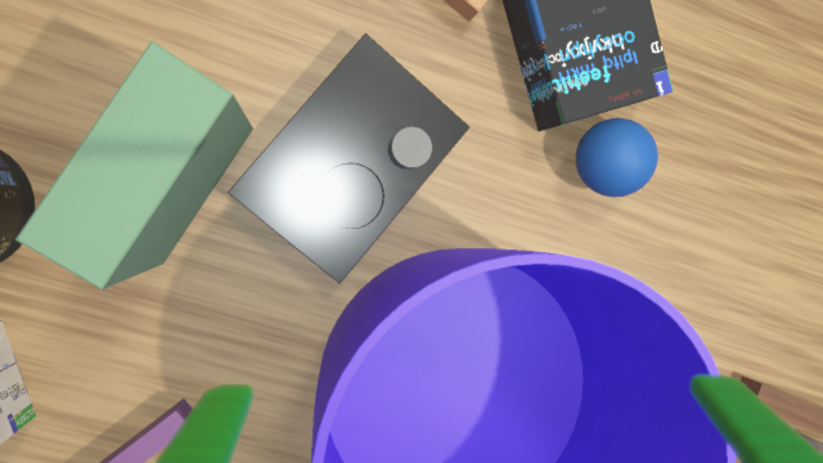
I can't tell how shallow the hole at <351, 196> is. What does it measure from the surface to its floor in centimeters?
0.7 centimeters.

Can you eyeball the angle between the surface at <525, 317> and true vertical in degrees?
90°.

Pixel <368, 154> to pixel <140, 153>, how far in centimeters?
12.4 centimeters.

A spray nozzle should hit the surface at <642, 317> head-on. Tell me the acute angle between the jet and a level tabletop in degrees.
2°.

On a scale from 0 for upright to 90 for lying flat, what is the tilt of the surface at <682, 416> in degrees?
1°.

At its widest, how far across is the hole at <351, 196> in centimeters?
3.4 centimeters.

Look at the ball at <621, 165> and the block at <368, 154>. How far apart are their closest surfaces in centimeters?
6.1 centimeters.

